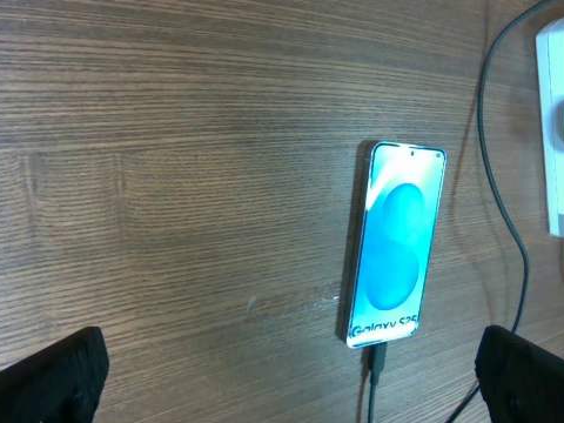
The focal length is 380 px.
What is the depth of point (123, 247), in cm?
18.9
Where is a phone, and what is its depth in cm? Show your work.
Position in the image: (407, 166)
Opposite edges: (377, 342), (409, 145)
Size in the image = sqrt((409 - 377)^2 + (342 - 145)^2) = 200 px
Actual size ≈ 14.5 cm
Distance from the camera = focal length * actual size / size in the image = 380 * 14.5 / 200 = 27.6 cm
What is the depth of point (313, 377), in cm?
26.9
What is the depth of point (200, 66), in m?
0.191
